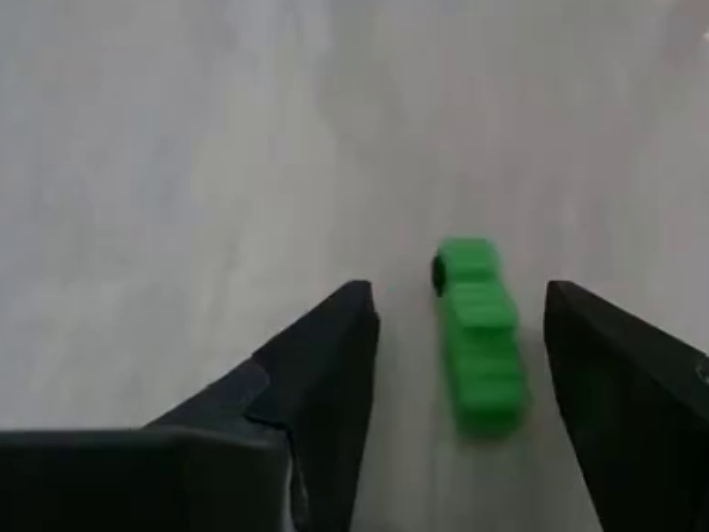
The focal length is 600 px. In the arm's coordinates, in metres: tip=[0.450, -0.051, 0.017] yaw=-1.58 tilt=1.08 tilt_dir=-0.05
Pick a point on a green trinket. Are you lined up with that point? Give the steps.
Green trinket: pixel (479, 357)
Where the gripper would land if lowered vertically: (457, 312)
Offset right in the picture ≈ 0.002 m
Offset up in the picture ≈ -0.010 m
Picture right, in the arm's axes = (cos(yaw), sin(yaw)) = (cos(-1.58), sin(-1.58)) = (-0.009, -1.000)
Picture up, in the arm's axes = (-sin(yaw), cos(yaw)) = (1.000, -0.009)
Move = offset right × picture right + offset up × picture up = 0.002 × (-0.009, -1.000) + (-0.010) × (1.000, -0.009) = (-0.010, -0.002) m
Goal = tip + move = (0.450, -0.051) + (-0.010, -0.002) = (0.440, -0.053) m
Distance to move = √((-0.010)² + (-0.002)²) = 0.010 m
Lined up (within 0.02 m)? 0.010 < 0.02, so yes
